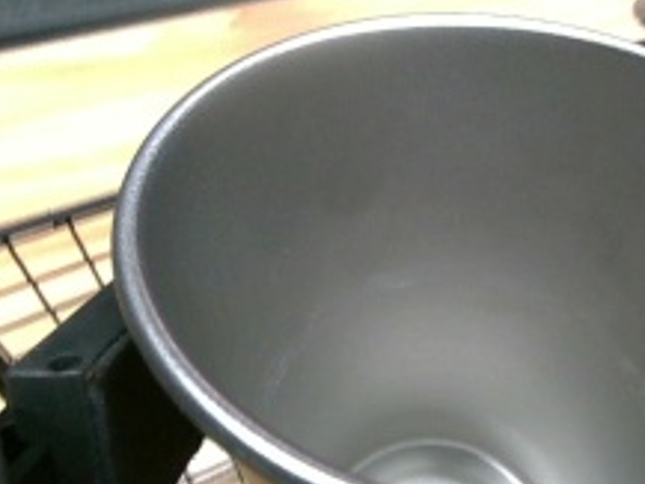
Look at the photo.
Give me the depth of the spot at (432, 265).
A: 4.6 inches
B: 7.4 inches
C: 2.9 inches
-> A
what is distance between the spot at (566, 87) and the spot at (215, 464)
A: 2.8 inches
B: 5.6 inches
-> B
I'm wondering how far the spot at (432, 265) is from the spot at (557, 185).
A: 1.1 inches
B: 0.7 inches
-> A
what depth is the spot at (215, 464) at
A: 2.5 inches
B: 7.3 inches
C: 1.5 inches
D: 4.3 inches
-> B
How far from the camera would you say the spot at (536, 188) is?
A: 2.3 inches
B: 4.1 inches
-> B
depth from camera for the spot at (557, 185)
A: 8.0 inches
B: 4.0 inches
C: 2.0 inches
D: 1.0 inches
-> B
Tell me how far into the scene the spot at (474, 242) sits, measured from the camera.
A: 4.5 inches
B: 7.3 inches
-> A
Is the spot at (566, 87) at less than 3 inches from the camera?
A: Yes
B: No
-> B
